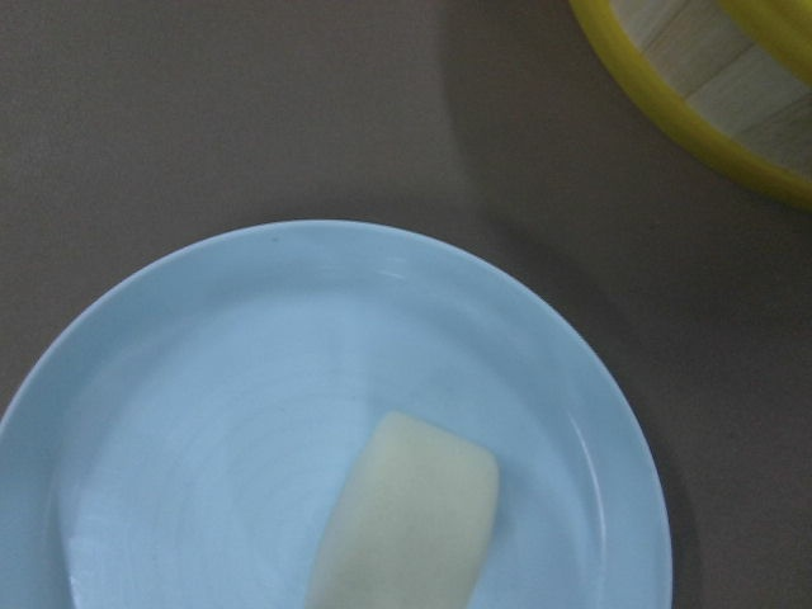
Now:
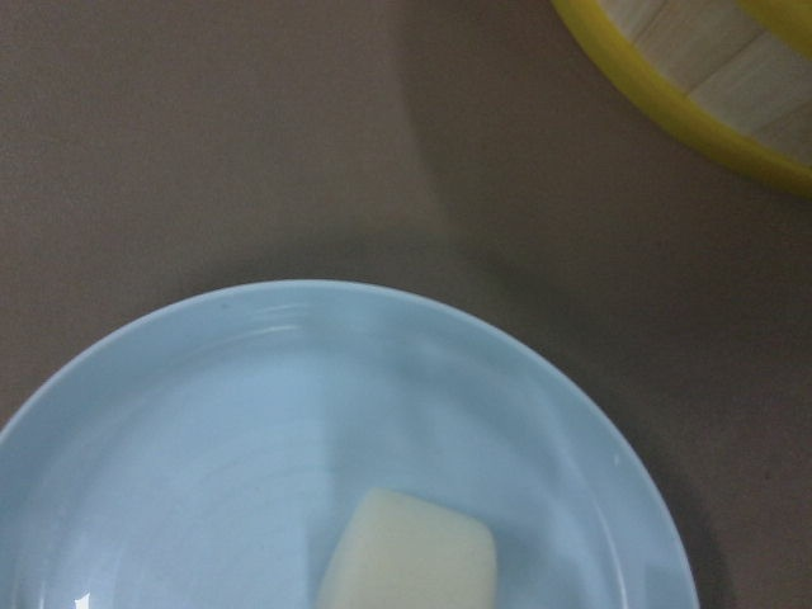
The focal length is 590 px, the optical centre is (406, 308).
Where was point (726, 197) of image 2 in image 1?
[710, 193]
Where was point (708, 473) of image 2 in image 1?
[682, 430]
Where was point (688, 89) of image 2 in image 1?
[686, 94]
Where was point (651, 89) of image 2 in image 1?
[654, 94]
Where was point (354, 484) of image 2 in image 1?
[373, 414]
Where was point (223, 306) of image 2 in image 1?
[277, 240]
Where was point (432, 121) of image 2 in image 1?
[465, 105]
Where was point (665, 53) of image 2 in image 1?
[670, 62]
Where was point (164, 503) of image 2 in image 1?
[198, 419]
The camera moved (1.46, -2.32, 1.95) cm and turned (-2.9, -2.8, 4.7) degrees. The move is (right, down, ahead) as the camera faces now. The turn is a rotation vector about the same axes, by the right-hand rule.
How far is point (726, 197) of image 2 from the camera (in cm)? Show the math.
Same point in image 1: (710, 193)
Lens distortion: small
Corrected for the turn = (710, 193) rotated by (2.9, 2.8, -4.7) degrees = (739, 131)
Parallax in y = 131 − 197 = -66 px
Pixels from centre = 131 − 308 = -177 px
Depth = (focal length × move down − pixels from centre × move ahead) / parallax = (590 × (-2.32) − (-177) × 1.95) / (-66) = (-1368.8 − (-345.15)) / (-66) = -1023.65 / (-66) = 15.5 cm
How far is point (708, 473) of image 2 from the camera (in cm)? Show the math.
Same point in image 1: (682, 430)
Lens distortion: small
Corrected for the turn = (682, 430) rotated by (2.9, 2.8, -4.7) degrees = (724, 377)
Parallax in y = 377 − 473 = -96 px
Pixels from centre = 377 − 308 = 69 px
Depth = (focal length × move down − pixels from centre × move ahead) / parallax = (590 × (-2.32) − 69 × 1.95) / (-96) = (-1368.8 − 134.55) / (-96) = -1503.35 / (-96) = 15.7 cm
